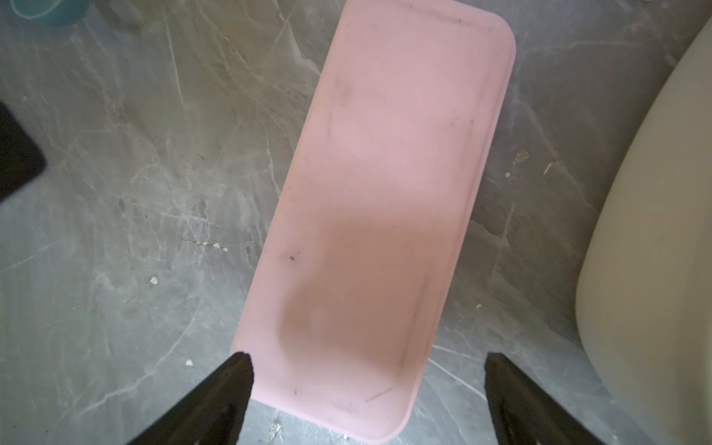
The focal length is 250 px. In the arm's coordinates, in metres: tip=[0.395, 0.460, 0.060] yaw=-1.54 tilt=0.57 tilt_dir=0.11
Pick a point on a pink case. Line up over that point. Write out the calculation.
Pink case: pixel (352, 280)
Where the gripper would land: (364, 346)
Offset right in the image ≈ -0.006 m
Offset up in the image ≈ 0.028 m
Image right, in the arm's axes = (cos(yaw), sin(yaw)) = (cos(-1.54), sin(-1.54)) = (0.031, -1.000)
Image up, in the arm's axes = (-sin(yaw), cos(yaw)) = (1.000, 0.031)
Move = offset right × image right + offset up × image up = -0.006 × (0.031, -1.000) + 0.028 × (1.000, 0.031) = (0.028, 0.007) m
New position = tip + move = (0.395, 0.460) + (0.028, 0.007) = (0.423, 0.467) m
Distance to move = √(0.028² + 0.007²) = 0.029 m
Lined up to begin with (within 0.02 m)? 0.029 ≥ 0.02, so no
